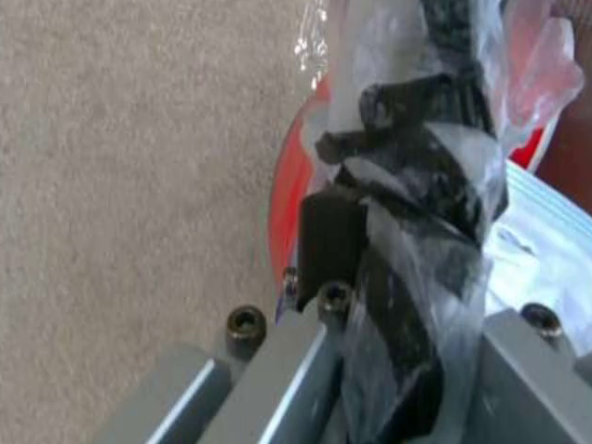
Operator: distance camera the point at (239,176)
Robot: Around 395 millimeters.
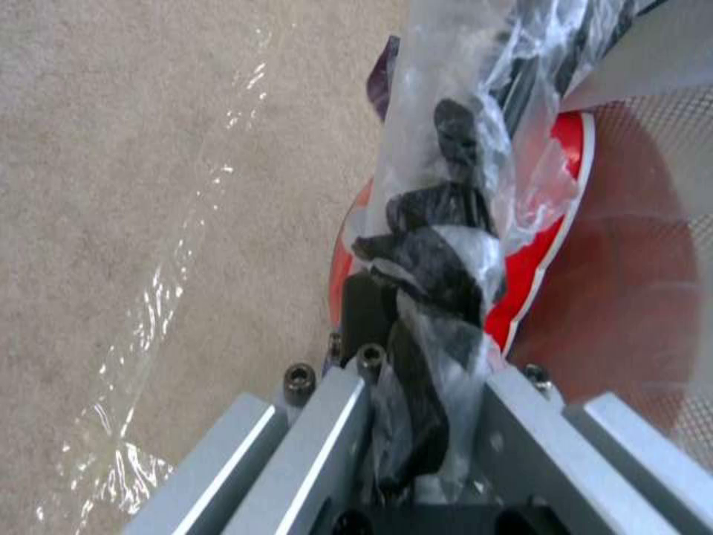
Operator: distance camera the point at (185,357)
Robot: Around 396 millimeters.
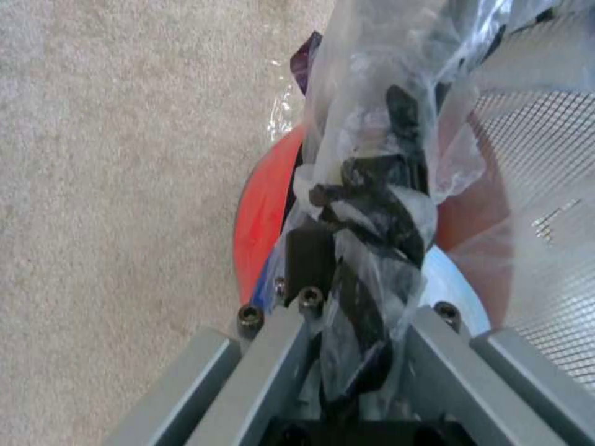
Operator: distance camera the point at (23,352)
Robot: Around 307 millimeters.
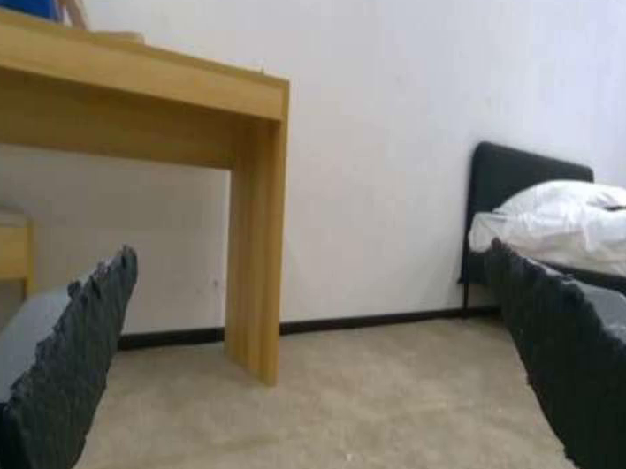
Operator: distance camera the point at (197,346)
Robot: Around 1703 millimeters.
